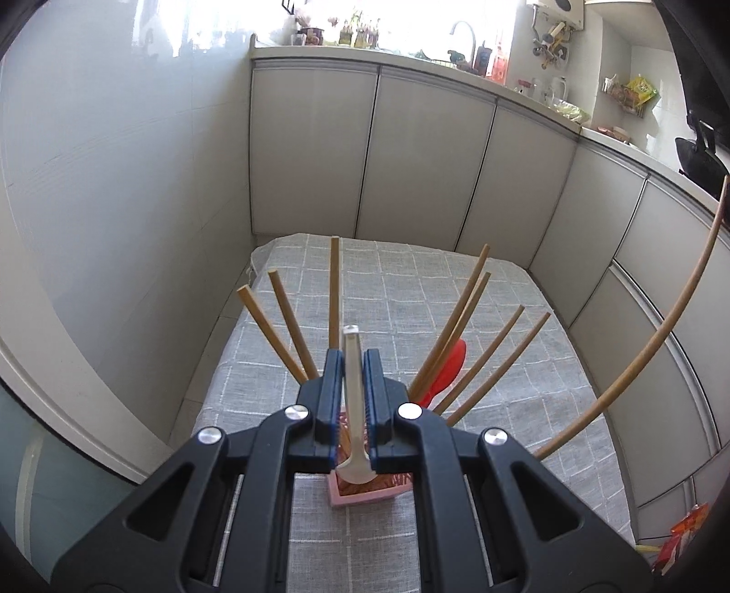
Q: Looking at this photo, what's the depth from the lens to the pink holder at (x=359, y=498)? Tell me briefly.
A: Somewhere near 0.142 metres.
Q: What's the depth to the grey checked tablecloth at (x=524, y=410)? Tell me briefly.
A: Maybe 0.308 metres.
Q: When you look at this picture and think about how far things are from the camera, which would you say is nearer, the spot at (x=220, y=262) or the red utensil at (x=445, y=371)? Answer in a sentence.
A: The red utensil at (x=445, y=371) is nearer the lens.
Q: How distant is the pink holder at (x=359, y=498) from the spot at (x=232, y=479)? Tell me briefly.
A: Estimated: 0.120 metres.
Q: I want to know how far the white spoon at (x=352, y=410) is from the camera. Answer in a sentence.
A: The camera is 0.115 metres from the white spoon at (x=352, y=410).
